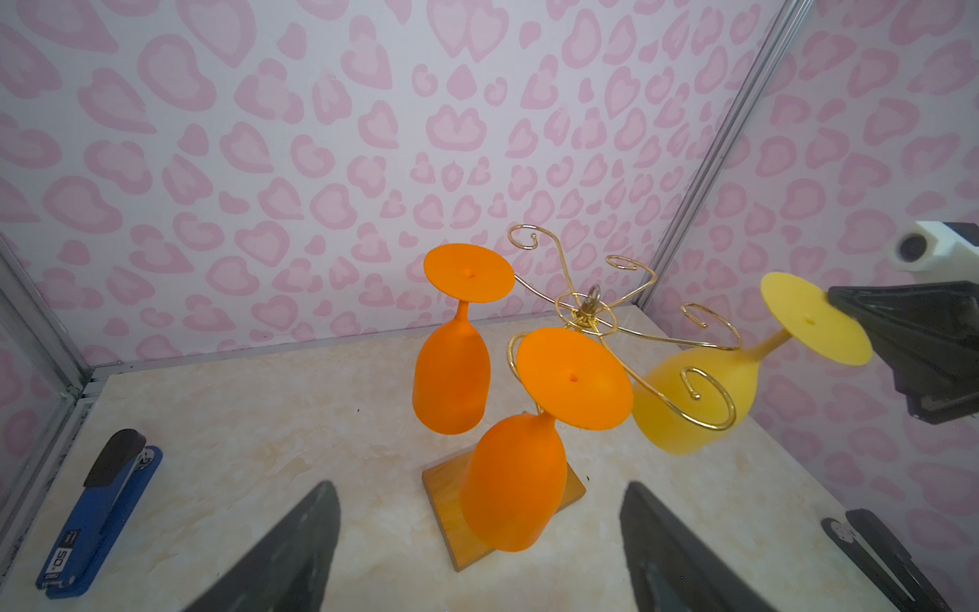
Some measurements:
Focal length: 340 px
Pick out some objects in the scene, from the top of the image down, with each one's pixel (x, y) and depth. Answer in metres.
orange wine glass: [453, 371], 0.331 m
blue stapler: [123, 469], 0.399 m
orange wine glass: [511, 486], 0.260 m

